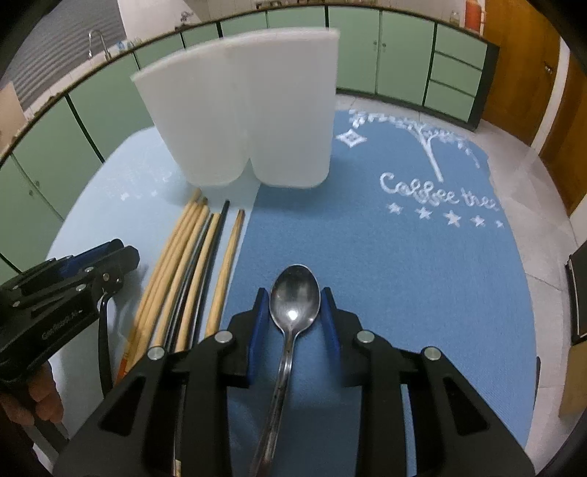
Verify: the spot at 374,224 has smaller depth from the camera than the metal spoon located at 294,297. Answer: No.
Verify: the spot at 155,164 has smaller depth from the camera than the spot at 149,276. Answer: No.
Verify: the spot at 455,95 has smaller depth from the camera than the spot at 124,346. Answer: No.
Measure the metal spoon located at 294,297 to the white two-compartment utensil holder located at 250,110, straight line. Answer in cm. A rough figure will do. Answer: Approx. 12 cm.
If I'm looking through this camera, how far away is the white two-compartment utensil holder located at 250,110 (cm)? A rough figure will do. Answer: Approx. 13 cm.
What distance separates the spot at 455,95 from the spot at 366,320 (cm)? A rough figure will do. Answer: Approx. 178 cm.
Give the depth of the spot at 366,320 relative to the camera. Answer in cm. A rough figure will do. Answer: Approx. 12 cm.
